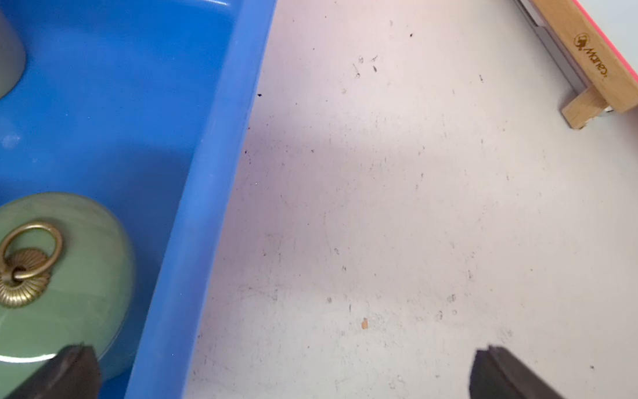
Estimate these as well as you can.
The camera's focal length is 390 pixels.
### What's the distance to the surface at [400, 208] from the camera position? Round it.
The surface at [400, 208] sits about 12 in away.

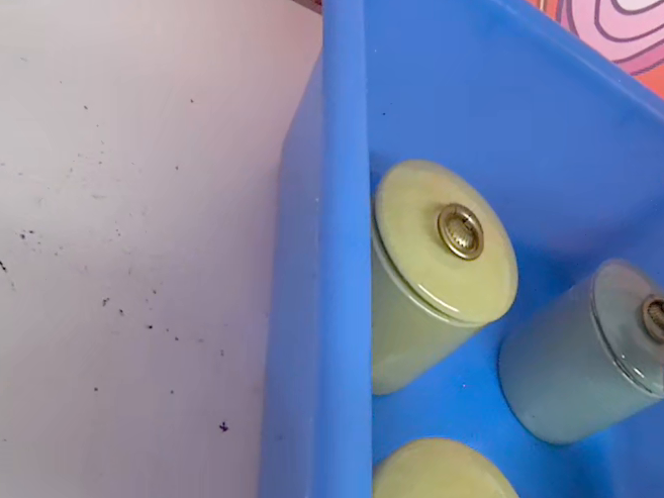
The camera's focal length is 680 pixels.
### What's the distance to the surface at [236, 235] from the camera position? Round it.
The surface at [236, 235] sits about 14 in away.

